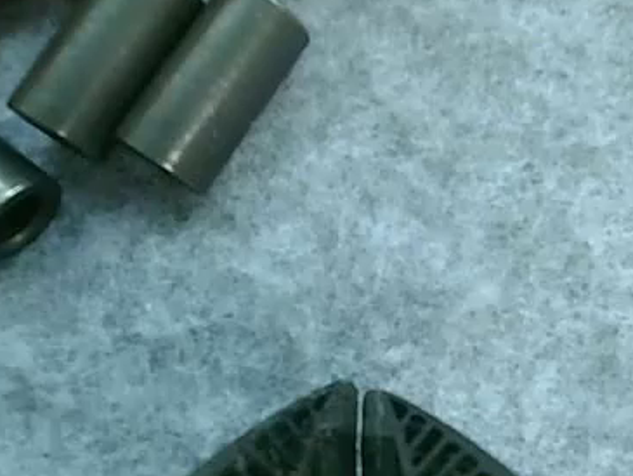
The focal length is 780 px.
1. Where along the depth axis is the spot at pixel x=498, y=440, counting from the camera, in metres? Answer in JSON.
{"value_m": 0.135}
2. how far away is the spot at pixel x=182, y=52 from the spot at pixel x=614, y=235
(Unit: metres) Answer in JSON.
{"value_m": 0.083}
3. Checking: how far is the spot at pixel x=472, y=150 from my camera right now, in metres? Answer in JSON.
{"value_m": 0.143}
